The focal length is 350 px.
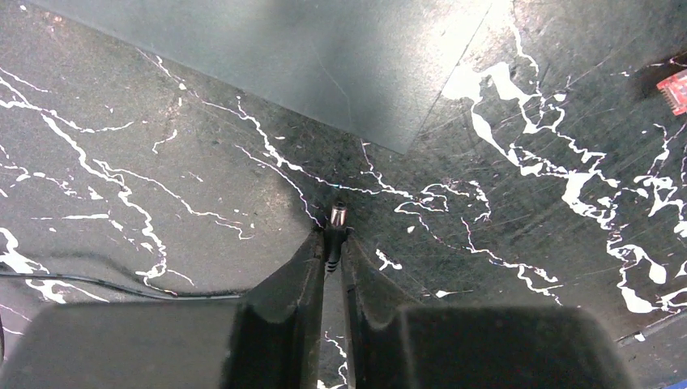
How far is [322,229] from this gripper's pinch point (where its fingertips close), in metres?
0.006

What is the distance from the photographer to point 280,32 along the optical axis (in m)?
0.107

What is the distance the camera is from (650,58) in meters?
0.112

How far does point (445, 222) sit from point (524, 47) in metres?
0.069

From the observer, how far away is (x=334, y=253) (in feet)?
0.482

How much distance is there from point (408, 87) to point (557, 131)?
2.27 inches

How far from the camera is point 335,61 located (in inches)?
4.42

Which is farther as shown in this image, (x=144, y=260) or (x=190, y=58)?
(x=144, y=260)

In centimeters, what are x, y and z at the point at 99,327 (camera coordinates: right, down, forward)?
(-2.2, 1.2, 3.2)

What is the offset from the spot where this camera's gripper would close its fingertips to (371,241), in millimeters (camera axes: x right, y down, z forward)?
(17, 1, 1)

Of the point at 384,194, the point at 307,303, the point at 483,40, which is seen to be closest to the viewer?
the point at 307,303

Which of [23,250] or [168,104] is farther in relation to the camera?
[23,250]

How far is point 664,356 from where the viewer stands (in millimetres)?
196

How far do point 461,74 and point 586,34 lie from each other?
3.9 centimetres

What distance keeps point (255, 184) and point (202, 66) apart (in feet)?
0.149

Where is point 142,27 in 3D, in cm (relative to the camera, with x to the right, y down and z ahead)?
(-6.0, -5.2, 10.7)

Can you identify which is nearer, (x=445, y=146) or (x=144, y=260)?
(x=445, y=146)

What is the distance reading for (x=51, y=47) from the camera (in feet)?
0.359

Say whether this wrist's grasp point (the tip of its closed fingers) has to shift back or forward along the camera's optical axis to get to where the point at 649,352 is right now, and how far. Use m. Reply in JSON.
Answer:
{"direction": "forward", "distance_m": 0.045}

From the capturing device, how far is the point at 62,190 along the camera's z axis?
0.447 ft

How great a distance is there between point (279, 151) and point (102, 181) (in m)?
0.071

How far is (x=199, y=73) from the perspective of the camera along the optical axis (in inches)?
4.48

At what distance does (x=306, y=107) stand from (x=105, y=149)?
76mm

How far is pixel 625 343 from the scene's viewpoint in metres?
0.190

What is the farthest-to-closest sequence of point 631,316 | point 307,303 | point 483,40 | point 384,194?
point 631,316, point 384,194, point 483,40, point 307,303

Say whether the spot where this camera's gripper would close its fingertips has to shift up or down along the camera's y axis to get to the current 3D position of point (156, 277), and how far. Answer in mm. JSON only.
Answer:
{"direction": "down", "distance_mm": 19}

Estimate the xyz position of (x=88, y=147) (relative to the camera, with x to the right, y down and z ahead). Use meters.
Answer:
(-0.091, -0.018, 0.127)
